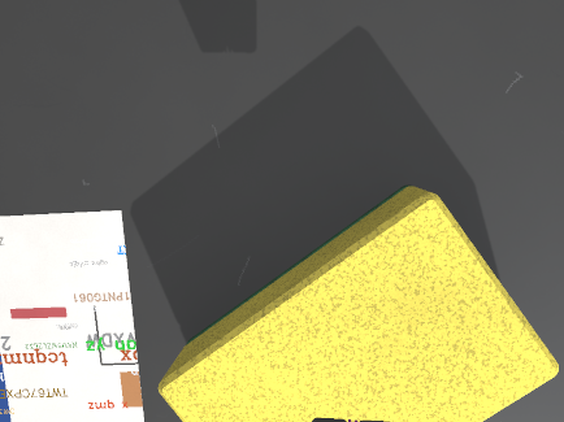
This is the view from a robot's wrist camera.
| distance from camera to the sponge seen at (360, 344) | 6.0 in. |
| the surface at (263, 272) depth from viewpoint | 7.5 in. |
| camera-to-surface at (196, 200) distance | 7.4 in. |
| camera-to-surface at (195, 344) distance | 6.9 in. |
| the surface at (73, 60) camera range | 7.3 in. |
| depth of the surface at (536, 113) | 6.9 in. |
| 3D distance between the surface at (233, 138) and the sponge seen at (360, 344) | 3.6 in. |
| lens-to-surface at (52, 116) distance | 7.4 in. |
